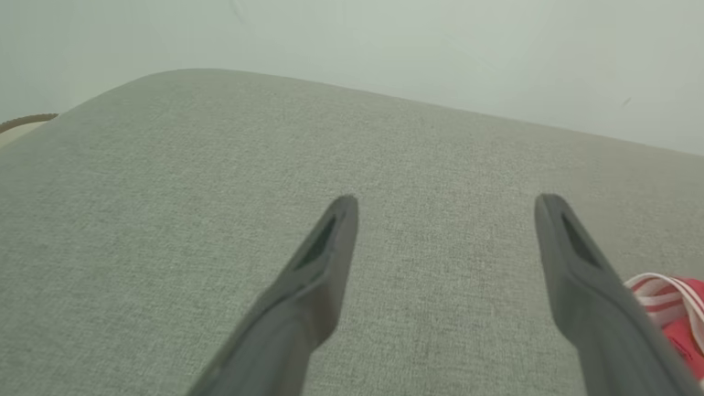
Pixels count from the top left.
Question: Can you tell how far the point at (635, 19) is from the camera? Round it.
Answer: Maybe 21in.

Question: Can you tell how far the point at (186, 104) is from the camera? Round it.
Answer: Maybe 16in.

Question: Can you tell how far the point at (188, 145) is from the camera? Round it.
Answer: Maybe 14in.

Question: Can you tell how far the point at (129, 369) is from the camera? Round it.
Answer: Maybe 8in.

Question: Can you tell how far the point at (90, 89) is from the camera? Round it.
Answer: Maybe 30in.

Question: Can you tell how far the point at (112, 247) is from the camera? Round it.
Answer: Maybe 10in.

